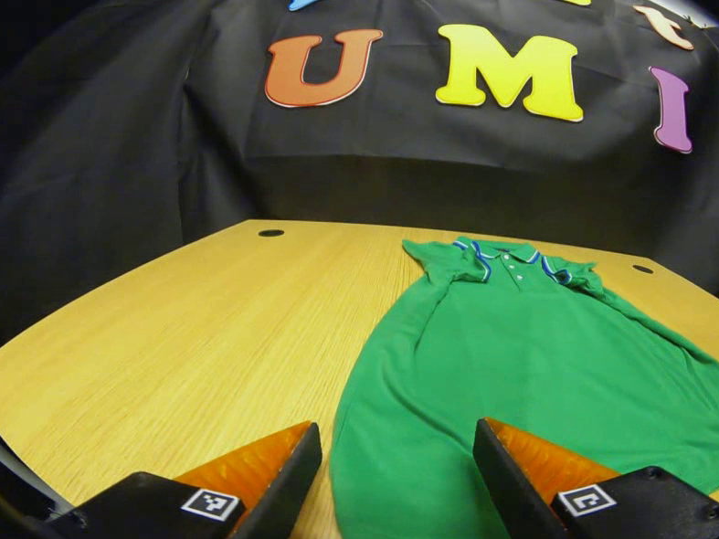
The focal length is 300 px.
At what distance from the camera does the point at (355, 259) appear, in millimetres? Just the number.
446
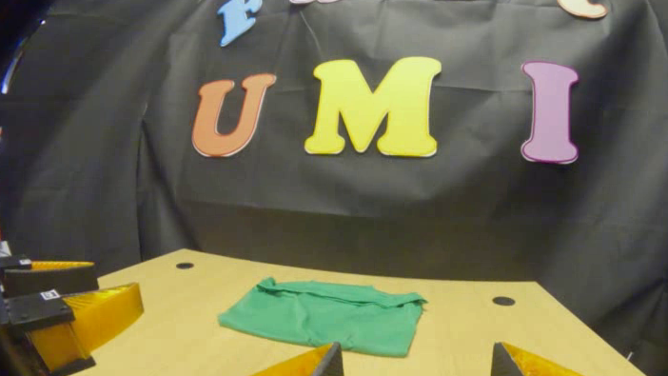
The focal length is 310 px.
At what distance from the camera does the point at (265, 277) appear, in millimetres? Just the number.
741
